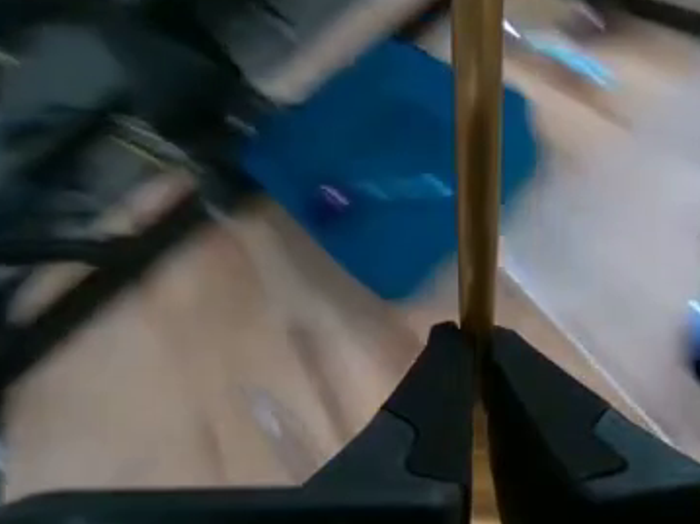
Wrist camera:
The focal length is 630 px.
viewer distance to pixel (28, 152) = 102.7 cm
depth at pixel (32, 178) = 104.6 cm
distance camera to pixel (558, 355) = 38.6 cm
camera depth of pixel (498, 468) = 8.7 cm
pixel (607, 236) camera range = 41.4 cm
